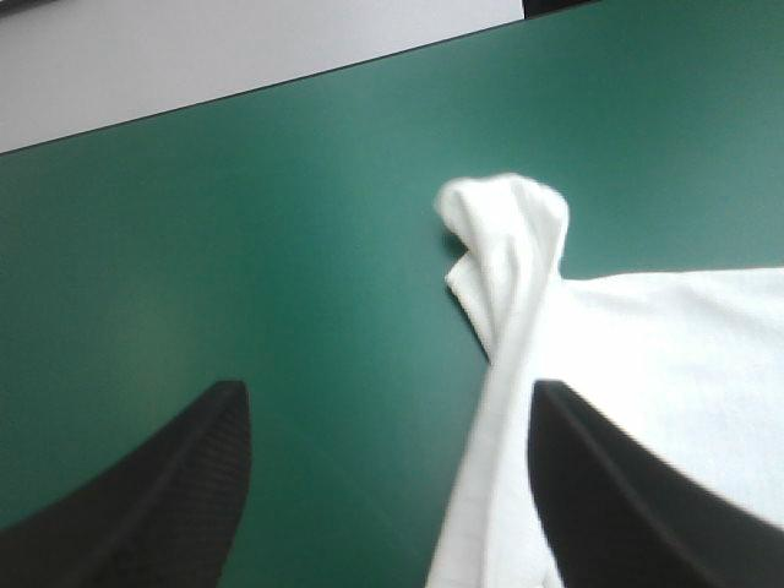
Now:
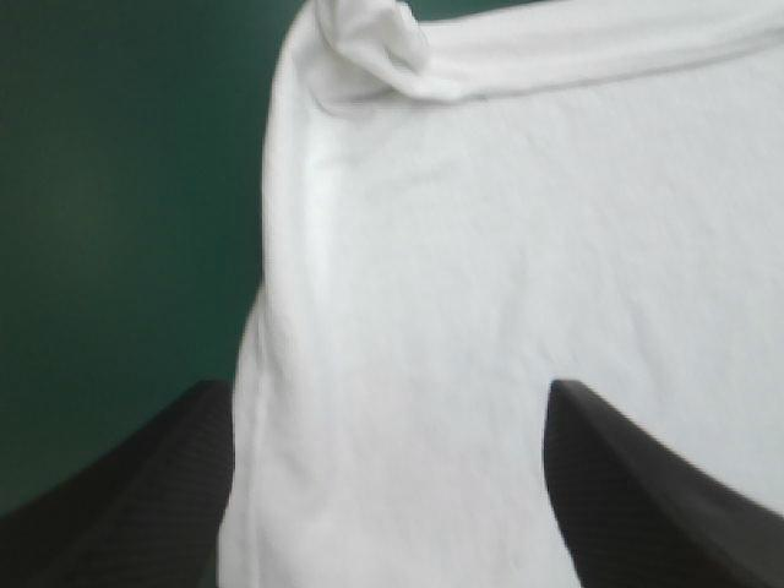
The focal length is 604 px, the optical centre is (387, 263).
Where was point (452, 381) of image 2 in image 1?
out of view
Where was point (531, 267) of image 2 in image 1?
out of view
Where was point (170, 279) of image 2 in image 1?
out of view
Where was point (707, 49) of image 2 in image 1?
out of view
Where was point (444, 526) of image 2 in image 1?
out of view
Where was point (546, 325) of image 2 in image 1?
out of view
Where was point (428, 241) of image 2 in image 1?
out of view
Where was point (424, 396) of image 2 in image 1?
out of view
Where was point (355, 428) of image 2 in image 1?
out of view
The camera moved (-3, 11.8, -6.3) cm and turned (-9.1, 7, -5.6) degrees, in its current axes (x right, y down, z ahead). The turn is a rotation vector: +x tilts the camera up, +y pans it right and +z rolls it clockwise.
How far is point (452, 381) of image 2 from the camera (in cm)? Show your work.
Match in image 1: out of view, so can't triangulate
Estimated depth ≈ 28.0 cm
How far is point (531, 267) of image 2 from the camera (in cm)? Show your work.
Match in image 1: out of view, so can't triangulate
Estimated depth ≈ 30.0 cm
